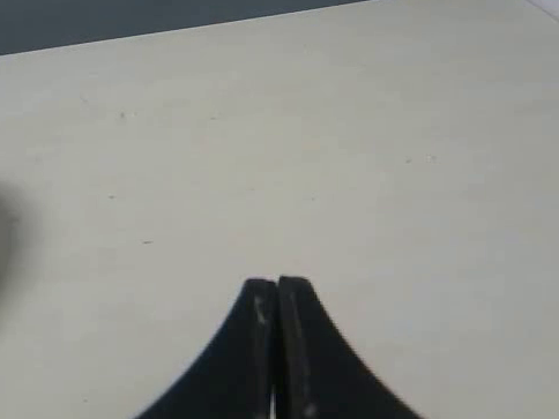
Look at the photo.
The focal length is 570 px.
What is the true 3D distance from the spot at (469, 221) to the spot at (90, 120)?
It comes to 330 millimeters.
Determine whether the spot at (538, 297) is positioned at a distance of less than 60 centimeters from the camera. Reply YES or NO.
YES.
